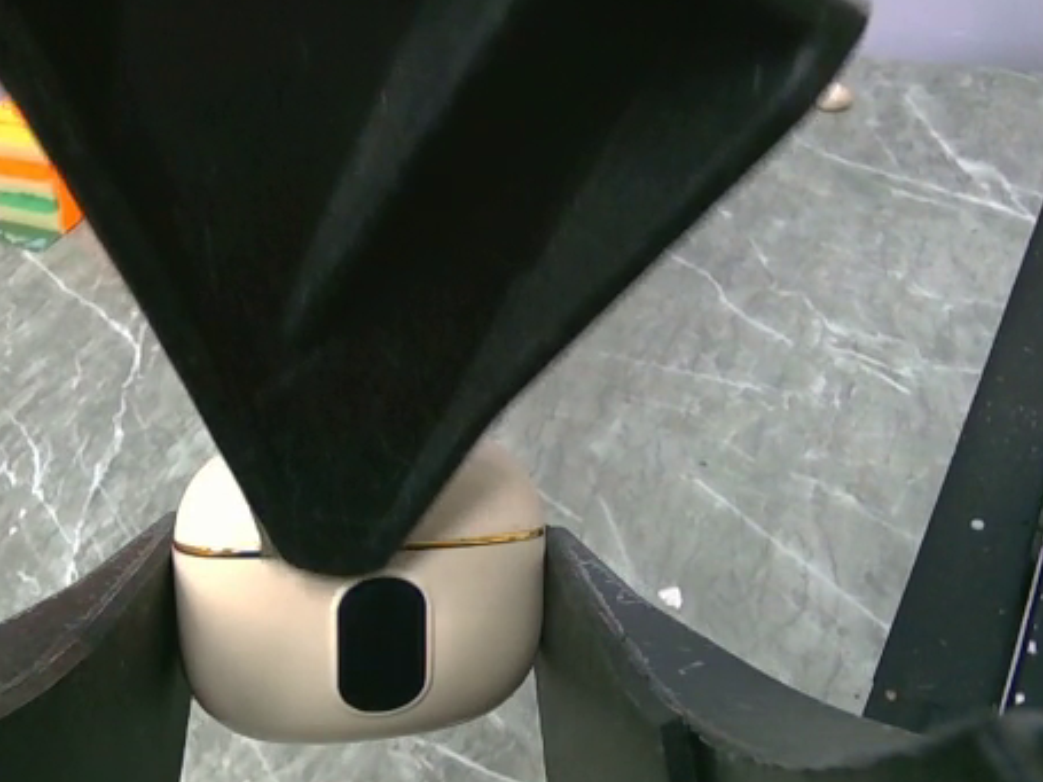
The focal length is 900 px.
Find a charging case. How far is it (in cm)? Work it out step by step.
Position in the image: (411, 647)
Edges: (176, 605), (542, 583)
Size in pixels = √((542 − 176)² + (605 − 583)²) = 367 px
Physical size ≈ 5.0 cm
Distance from the camera = focal length × physical size / size in pixels = 900 × 5.0 / 367 = 12.3 cm
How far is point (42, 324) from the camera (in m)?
0.544
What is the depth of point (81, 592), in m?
0.109
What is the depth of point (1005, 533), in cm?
33.8
